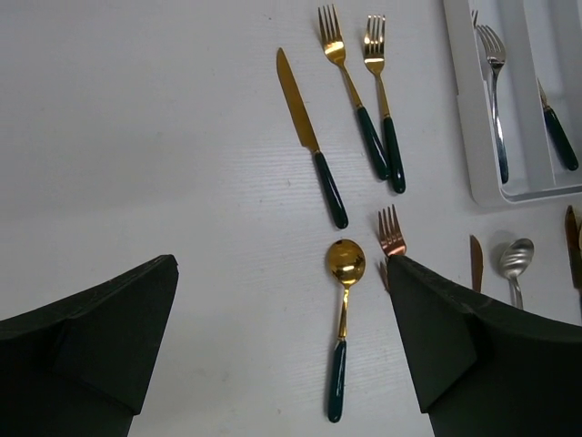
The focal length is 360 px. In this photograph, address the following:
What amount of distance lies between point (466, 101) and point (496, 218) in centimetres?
14.1

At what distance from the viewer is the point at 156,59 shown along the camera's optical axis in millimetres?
339

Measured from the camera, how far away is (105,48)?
329mm

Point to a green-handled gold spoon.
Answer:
(345, 264)

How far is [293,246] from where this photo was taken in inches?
14.19

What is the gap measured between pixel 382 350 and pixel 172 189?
27.1 centimetres

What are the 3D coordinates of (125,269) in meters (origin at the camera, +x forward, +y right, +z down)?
(0.323, -0.153, 0.042)

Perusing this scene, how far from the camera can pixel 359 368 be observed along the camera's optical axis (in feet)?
1.213

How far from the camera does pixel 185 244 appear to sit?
0.337 metres

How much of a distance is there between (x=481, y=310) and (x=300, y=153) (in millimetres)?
300

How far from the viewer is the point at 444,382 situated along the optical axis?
0.095 meters

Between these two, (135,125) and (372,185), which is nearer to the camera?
(135,125)

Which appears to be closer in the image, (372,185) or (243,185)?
(243,185)

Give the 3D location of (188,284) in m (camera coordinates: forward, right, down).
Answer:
(0.335, -0.099, 0.057)

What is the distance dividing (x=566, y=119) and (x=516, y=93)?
79 mm

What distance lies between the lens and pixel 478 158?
393mm

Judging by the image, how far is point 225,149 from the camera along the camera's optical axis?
35.0 cm

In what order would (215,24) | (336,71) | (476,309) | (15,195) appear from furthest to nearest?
1. (336,71)
2. (215,24)
3. (15,195)
4. (476,309)
